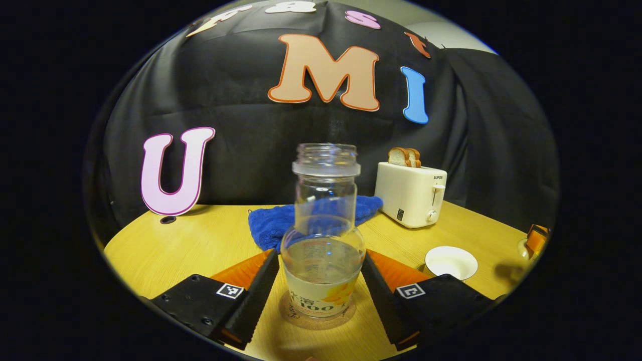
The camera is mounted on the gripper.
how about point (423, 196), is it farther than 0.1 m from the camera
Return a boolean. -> True
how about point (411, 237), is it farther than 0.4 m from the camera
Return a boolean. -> False
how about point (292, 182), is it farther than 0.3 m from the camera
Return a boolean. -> True
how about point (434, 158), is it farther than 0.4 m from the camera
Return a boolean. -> True
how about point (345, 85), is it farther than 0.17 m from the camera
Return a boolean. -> True
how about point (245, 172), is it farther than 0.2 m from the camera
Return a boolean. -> True
